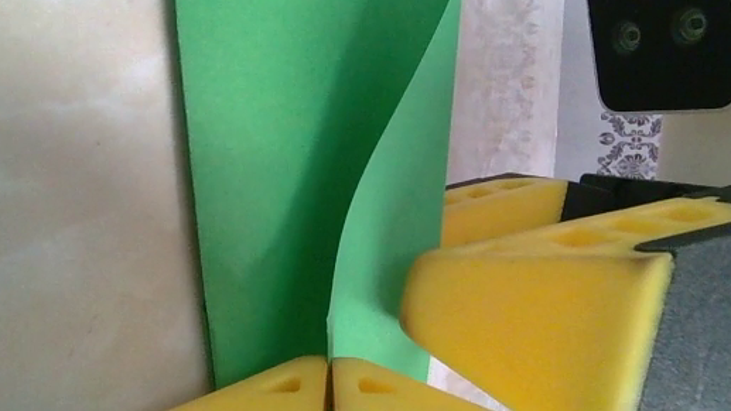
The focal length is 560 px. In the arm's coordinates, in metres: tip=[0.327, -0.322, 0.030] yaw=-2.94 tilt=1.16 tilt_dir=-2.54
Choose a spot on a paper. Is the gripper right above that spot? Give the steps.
Paper: pixel (266, 122)
Where the gripper would land: (257, 367)
Offset right in the picture ≈ -0.007 m
Offset up in the picture ≈ 0.044 m
Picture right, in the arm's axes = (cos(yaw), sin(yaw)) = (cos(-2.94), sin(-2.94)) = (-0.980, -0.200)
Picture up, in the arm's axes = (-sin(yaw), cos(yaw)) = (0.200, -0.980)
Move = offset right × picture right + offset up × picture up = -0.007 × (-0.980, -0.200) + 0.044 × (0.200, -0.980) = (0.016, -0.042) m
Goal = tip + move = (0.327, -0.322) + (0.016, -0.042) = (0.343, -0.364) m
Distance to move = √(0.016² + (-0.042)²) = 0.045 m
Lined up (within 0.02 m)? 0.045 ≥ 0.02, so no
